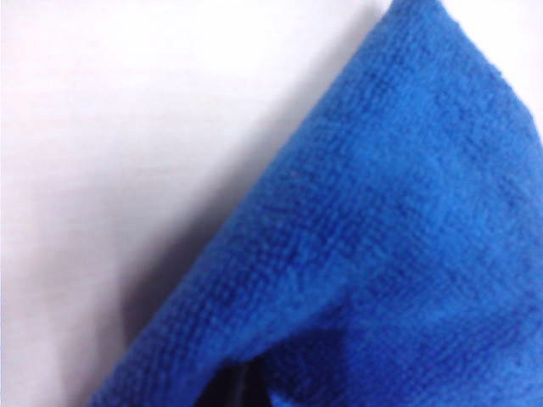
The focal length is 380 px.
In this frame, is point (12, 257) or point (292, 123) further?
point (292, 123)

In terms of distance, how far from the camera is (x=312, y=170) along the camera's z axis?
8.5 cm

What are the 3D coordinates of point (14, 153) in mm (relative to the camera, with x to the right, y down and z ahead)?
(-50, -10, 74)

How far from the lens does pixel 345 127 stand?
0.088m

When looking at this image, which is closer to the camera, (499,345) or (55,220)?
(55,220)

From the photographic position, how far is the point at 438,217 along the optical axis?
9.6 cm

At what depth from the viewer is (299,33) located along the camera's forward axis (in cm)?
10.2

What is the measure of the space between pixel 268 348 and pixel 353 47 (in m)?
0.086

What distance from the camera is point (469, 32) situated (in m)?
0.140

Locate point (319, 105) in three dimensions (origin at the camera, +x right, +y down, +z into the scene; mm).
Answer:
(10, -25, 95)

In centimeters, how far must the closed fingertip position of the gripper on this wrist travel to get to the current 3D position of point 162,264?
3.0

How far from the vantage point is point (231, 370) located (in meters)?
0.086

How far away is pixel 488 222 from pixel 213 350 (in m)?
0.079

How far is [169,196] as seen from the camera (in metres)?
0.092

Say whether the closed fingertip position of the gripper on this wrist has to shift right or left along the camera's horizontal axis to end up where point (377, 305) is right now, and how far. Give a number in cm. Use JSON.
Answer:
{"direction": "right", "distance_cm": 3.3}

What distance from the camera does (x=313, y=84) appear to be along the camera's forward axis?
0.108m

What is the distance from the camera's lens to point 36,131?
2.95 inches

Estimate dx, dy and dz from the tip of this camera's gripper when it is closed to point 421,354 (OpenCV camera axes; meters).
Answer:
(0.046, 0.001, 0.005)

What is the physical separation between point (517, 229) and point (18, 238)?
4.90 inches

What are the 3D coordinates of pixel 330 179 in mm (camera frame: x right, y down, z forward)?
(11, -6, 85)

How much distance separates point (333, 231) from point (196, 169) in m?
0.037

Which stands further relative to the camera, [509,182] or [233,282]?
[509,182]

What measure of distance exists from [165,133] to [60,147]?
0.070 feet

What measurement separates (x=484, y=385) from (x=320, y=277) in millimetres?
62

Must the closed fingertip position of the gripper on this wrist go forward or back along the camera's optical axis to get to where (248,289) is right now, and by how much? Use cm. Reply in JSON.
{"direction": "back", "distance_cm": 1.7}
